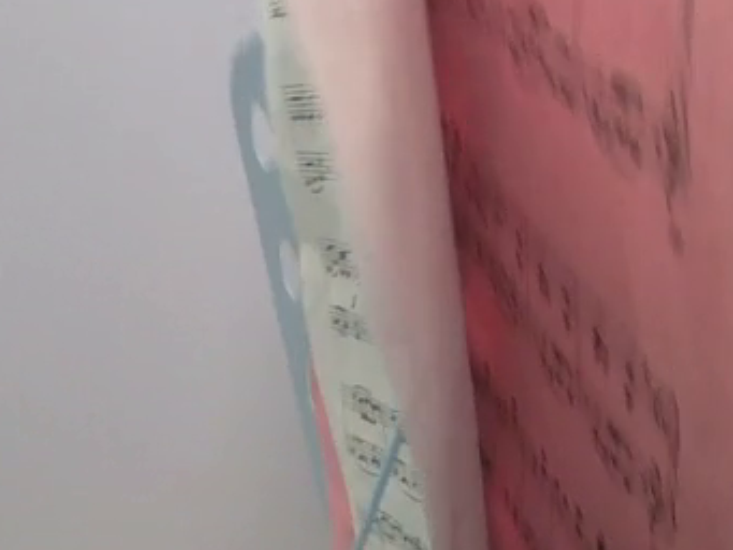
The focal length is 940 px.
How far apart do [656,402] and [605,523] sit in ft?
0.088

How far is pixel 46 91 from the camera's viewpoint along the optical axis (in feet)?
1.995

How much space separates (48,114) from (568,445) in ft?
1.764

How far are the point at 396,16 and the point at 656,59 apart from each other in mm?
44

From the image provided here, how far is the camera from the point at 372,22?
0.131 meters

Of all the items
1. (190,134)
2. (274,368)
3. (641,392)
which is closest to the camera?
(641,392)

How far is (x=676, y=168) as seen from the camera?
101mm

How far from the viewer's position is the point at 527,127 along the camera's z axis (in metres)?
0.124

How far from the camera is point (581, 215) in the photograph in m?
0.119

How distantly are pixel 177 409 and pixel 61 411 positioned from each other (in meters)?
0.077

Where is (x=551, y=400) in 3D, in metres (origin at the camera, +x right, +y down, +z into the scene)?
(0.028, 0.019, 0.138)

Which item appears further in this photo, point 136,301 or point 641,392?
point 136,301

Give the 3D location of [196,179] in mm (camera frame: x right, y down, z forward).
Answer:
(-112, -63, 655)

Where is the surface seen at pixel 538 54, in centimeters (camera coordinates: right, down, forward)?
(2.1, -2.7, 11.7)

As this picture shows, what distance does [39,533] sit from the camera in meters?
0.642

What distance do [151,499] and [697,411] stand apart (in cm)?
61.0

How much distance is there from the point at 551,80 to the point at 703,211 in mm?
27

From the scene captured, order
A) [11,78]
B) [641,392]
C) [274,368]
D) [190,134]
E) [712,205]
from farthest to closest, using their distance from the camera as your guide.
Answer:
[274,368] > [190,134] > [11,78] > [641,392] > [712,205]

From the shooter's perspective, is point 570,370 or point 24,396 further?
point 24,396

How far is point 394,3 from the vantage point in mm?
131

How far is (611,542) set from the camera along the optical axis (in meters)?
0.134

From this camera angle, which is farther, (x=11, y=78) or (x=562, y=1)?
(x=11, y=78)

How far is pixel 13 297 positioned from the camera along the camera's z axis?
61.6 centimetres
